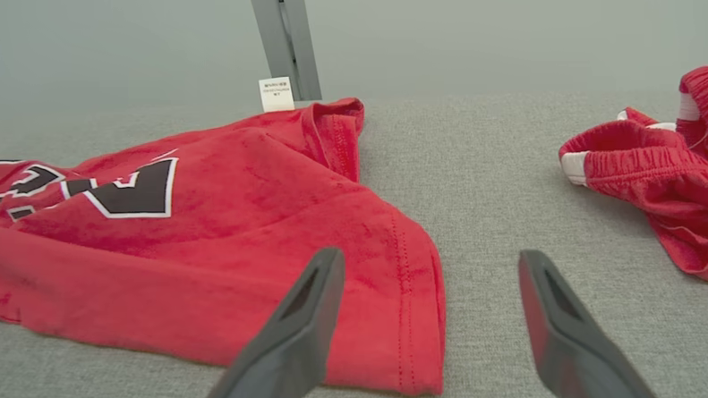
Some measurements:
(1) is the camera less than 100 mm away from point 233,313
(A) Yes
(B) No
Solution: (B) No
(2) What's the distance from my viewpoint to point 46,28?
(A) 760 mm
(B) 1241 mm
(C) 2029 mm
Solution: (A) 760 mm
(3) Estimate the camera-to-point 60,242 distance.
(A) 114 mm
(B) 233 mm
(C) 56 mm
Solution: (B) 233 mm
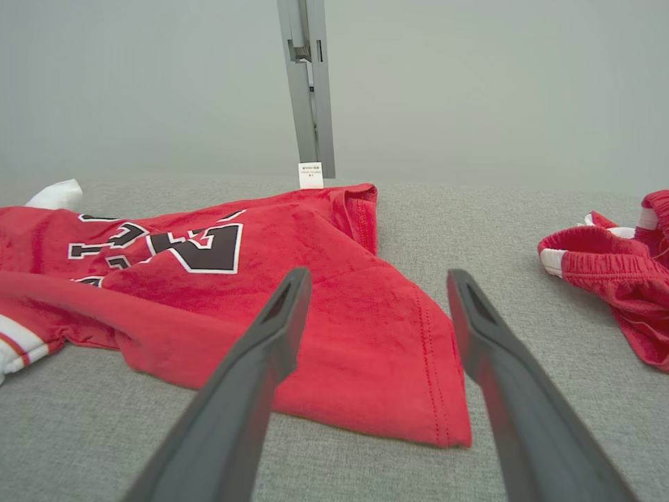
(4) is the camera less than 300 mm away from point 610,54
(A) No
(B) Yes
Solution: (A) No
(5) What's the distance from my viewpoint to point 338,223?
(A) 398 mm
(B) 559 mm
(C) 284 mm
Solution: (C) 284 mm
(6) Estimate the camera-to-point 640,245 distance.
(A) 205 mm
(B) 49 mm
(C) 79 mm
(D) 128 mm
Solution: (A) 205 mm
